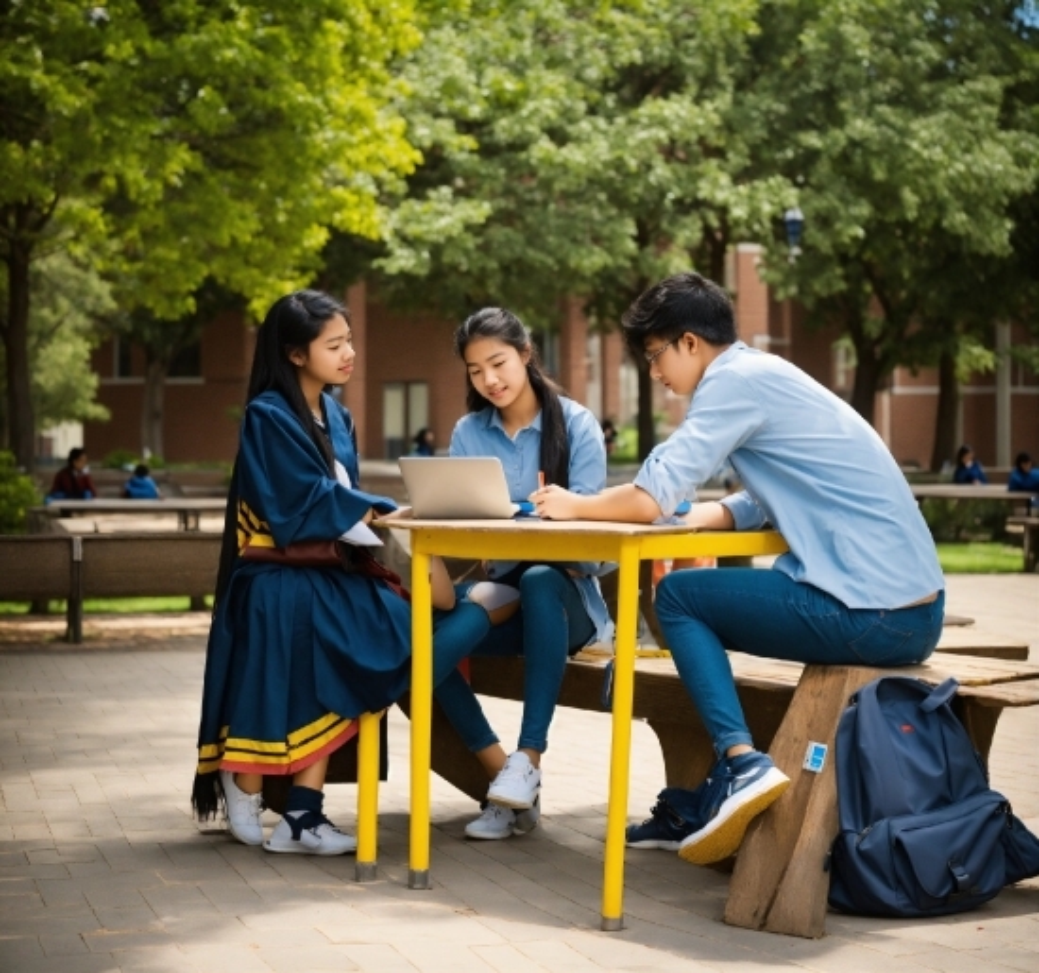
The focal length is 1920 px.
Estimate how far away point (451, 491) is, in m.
5.41
